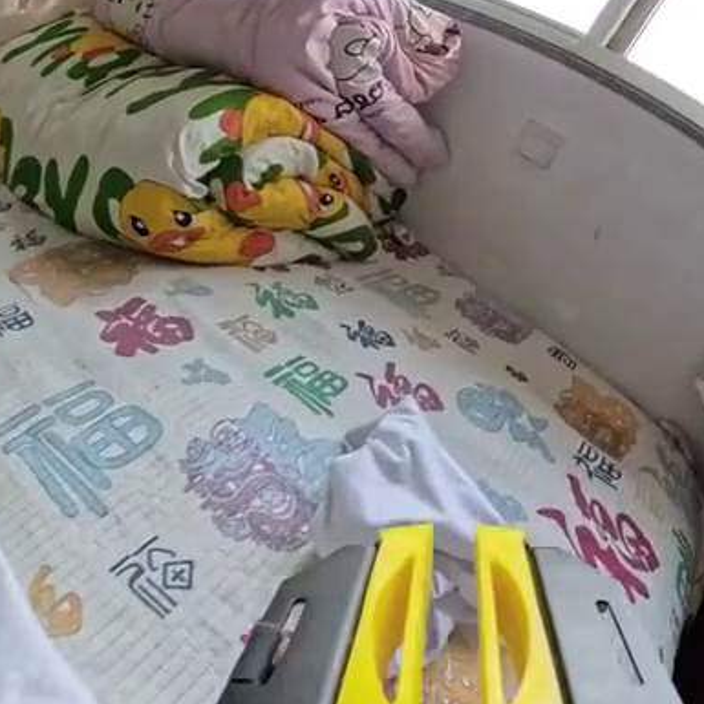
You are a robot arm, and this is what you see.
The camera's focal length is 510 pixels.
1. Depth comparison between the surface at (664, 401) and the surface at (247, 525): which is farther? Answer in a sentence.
The surface at (664, 401) lies farther out.
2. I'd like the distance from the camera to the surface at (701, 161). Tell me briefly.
About 93.4 cm from the camera.
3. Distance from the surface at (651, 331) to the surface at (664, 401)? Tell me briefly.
16.7 cm or so.
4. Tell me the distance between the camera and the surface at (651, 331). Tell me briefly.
Depth: 105.7 cm.
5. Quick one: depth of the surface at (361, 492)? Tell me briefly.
Somewhere near 48.1 cm.
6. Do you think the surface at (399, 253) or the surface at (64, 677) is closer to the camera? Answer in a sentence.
The nearer one is the surface at (64, 677).
